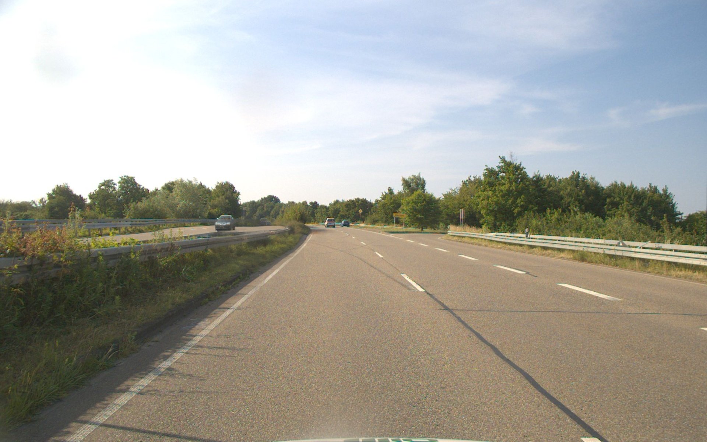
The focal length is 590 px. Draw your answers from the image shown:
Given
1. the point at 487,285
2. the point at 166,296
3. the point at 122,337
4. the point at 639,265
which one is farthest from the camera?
the point at 639,265

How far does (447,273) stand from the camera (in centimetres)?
1707

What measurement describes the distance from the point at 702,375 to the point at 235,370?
4760mm

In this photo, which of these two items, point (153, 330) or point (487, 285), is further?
point (487, 285)

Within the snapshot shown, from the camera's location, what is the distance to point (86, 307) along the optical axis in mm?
7856

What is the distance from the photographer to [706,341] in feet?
25.6

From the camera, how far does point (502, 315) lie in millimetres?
9582

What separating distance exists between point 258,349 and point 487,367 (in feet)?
8.82

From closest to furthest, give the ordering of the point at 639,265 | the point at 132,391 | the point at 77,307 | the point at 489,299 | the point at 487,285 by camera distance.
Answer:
the point at 132,391, the point at 77,307, the point at 489,299, the point at 487,285, the point at 639,265

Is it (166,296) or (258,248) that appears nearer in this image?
(166,296)

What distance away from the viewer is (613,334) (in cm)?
818

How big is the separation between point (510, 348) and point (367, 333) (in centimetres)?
192

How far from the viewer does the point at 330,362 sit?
6.39m

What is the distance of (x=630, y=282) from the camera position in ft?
49.7

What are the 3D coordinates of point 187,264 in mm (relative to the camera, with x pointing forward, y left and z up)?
(13846, 3989, -1043)

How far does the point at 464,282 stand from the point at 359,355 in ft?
27.0

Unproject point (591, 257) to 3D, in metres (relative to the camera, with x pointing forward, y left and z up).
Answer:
(23.47, -9.16, -1.50)

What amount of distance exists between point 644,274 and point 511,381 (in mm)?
14099

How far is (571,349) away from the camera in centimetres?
713

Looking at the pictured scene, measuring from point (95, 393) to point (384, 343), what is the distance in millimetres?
3304

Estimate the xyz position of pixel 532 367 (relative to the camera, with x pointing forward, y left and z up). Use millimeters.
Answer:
(6281, -1832, -1510)

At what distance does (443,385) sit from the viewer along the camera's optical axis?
5.55m

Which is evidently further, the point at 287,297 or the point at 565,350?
the point at 287,297
